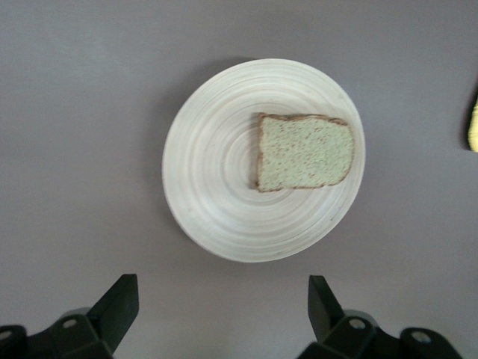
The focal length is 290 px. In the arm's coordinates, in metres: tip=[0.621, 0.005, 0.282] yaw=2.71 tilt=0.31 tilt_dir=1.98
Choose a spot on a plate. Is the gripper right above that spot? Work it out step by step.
Plate: at (243, 224)
Where the gripper would land: (190, 174)
Error right in the picture ≈ 0.078 m
Error up in the picture ≈ -0.092 m
Picture right, in the arm's axes = (cos(yaw), sin(yaw)) = (cos(2.71), sin(2.71)) = (-0.908, 0.418)
Picture up, in the arm's axes = (-sin(yaw), cos(yaw)) = (-0.418, -0.908)
Move = error right * picture right + error up * picture up = 0.078 * (-0.908, 0.418) + (-0.092) * (-0.418, -0.908) = (-0.032, 0.116) m
Target = tip + move = (0.621, 0.005) + (-0.032, 0.116) = (0.589, 0.121) m
Distance to move = sqrt((-0.032)^2 + 0.116^2) = 0.120 m
Lined up (within 0.02 m)? 0.120 >= 0.02, so no
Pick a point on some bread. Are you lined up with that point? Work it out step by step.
Bread: at (306, 149)
Where the gripper would land: (190, 174)
Error right in the picture ≈ 0.171 m
Error up in the picture ≈ 0.028 m
Picture right, in the arm's axes = (cos(yaw), sin(yaw)) = (cos(2.71), sin(2.71)) = (-0.908, 0.418)
Picture up, in the arm's axes = (-sin(yaw), cos(yaw)) = (-0.418, -0.908)
Move = error right * picture right + error up * picture up = 0.171 * (-0.908, 0.418) + 0.028 * (-0.418, -0.908) = (-0.167, 0.046) m
Target = tip + move = (0.621, 0.005) + (-0.167, 0.046) = (0.454, 0.051) m
Distance to move = sqrt((-0.167)^2 + 0.046^2) = 0.173 m
Lined up (within 0.02 m)? 0.173 >= 0.02, so no
